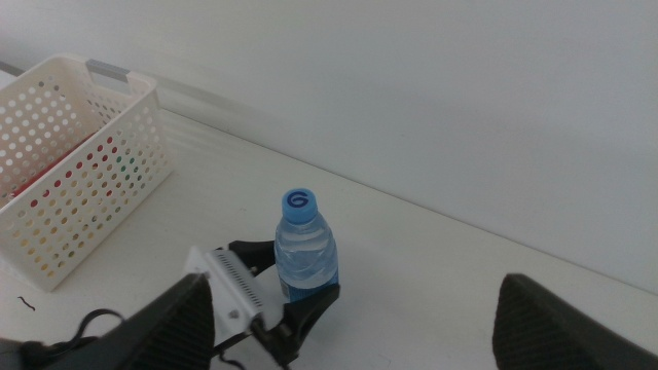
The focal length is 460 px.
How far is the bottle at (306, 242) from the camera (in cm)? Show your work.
Physical size ≈ 5.7 cm
Endpoints: (274, 250), (332, 236)
Apparent size = sqrt((332 - 274)^2 + (250 - 236)^2) = 60 px
Depth = focal length * physical size / apparent size = 460 * 5.7 / 60 = 43.7 cm
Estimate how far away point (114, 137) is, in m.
0.536
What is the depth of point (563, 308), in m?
0.095
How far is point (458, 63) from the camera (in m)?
0.449
